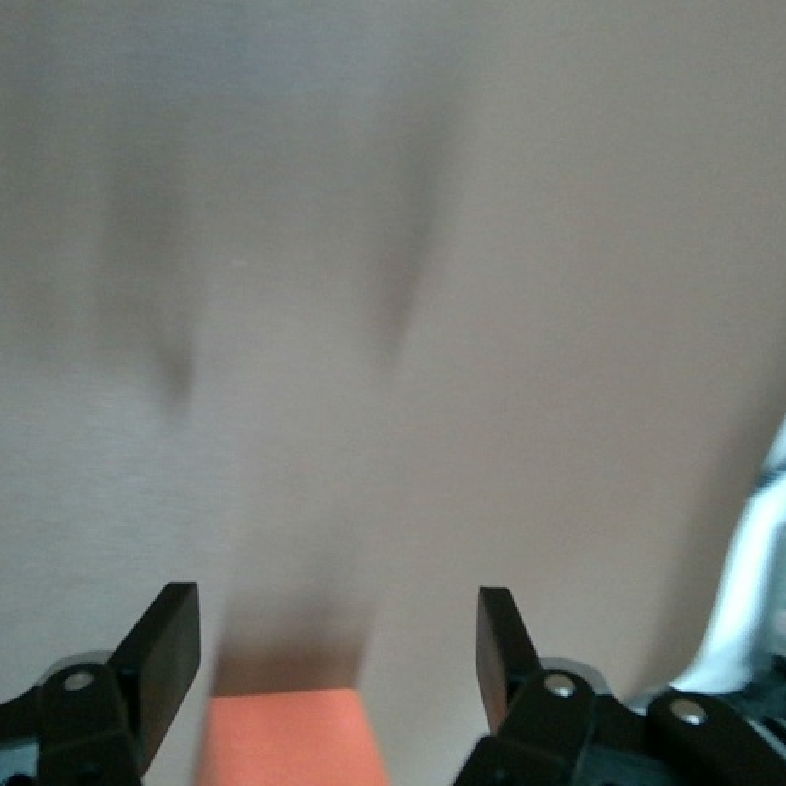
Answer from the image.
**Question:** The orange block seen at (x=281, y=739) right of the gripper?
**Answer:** no

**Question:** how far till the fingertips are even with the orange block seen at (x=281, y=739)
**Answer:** About 7.3 centimetres, forward only.

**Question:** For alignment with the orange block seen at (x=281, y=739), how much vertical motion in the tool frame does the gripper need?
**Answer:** Offset is 7.6 centimetres down.

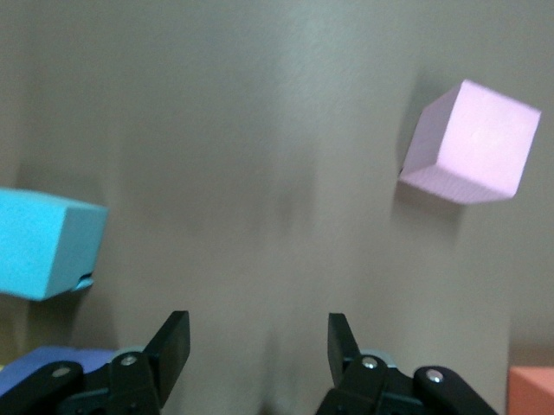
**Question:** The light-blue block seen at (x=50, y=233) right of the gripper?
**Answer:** no

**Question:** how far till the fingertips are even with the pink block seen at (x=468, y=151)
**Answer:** About 6.9 centimetres, forward only.

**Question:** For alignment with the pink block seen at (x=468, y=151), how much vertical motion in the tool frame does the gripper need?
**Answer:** Offset is 9.7 centimetres up.

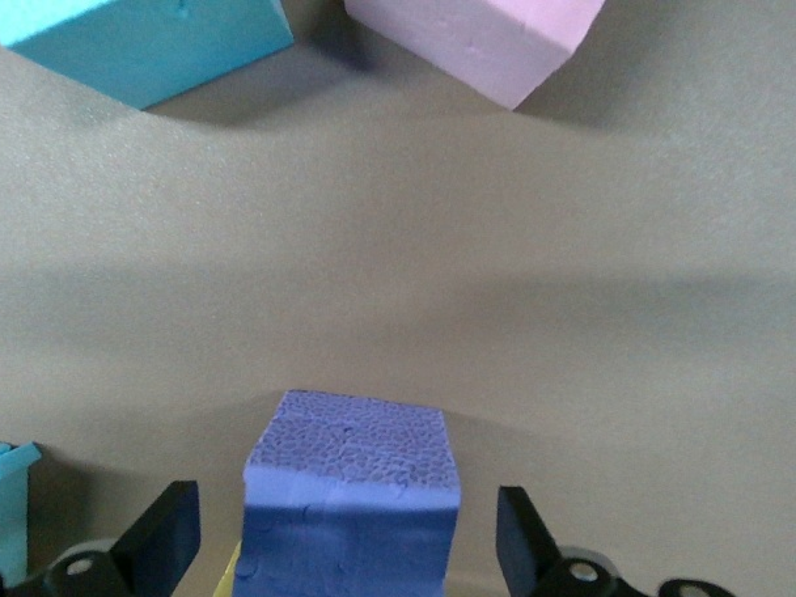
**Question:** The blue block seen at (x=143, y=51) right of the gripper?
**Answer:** no

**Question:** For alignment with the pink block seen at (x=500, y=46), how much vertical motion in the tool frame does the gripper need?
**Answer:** Offset is 13.4 centimetres up.

